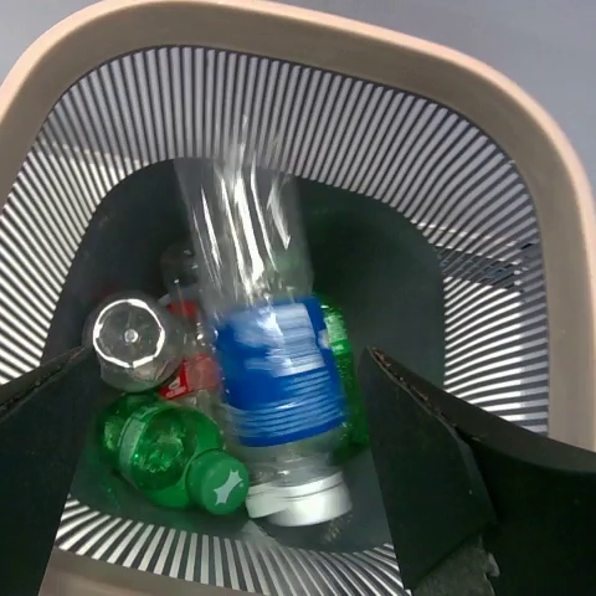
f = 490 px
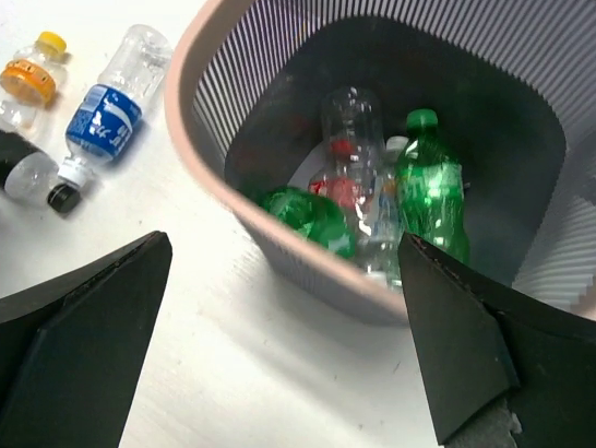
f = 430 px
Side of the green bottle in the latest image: right.
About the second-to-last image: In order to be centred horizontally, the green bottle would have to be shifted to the right.
